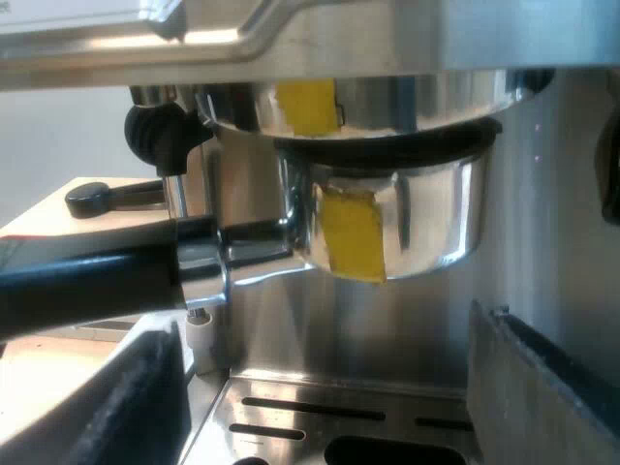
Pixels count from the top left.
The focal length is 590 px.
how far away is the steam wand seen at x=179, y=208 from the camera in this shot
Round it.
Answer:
~24 centimetres
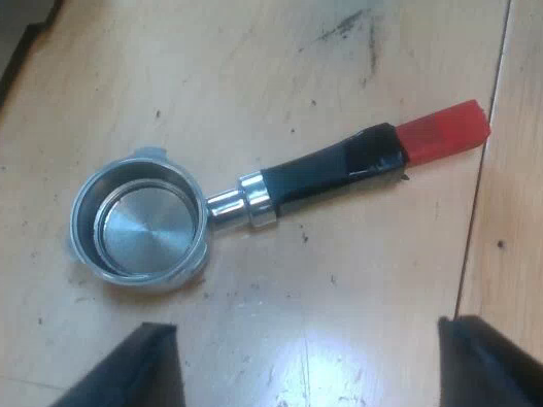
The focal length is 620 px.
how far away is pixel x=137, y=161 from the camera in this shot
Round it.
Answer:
~28 centimetres
